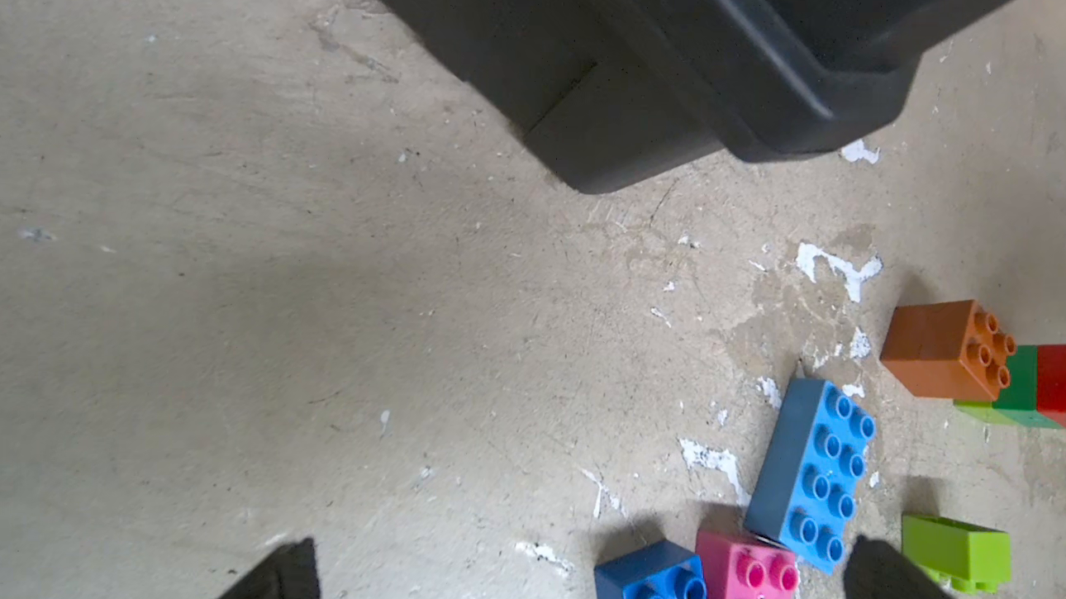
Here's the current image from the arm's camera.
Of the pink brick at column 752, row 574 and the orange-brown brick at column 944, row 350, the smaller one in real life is the pink brick.
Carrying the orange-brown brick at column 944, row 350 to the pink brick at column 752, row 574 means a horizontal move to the left in the frame.
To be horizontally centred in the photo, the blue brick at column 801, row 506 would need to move left.
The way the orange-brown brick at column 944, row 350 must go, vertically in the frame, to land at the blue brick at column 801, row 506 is down.
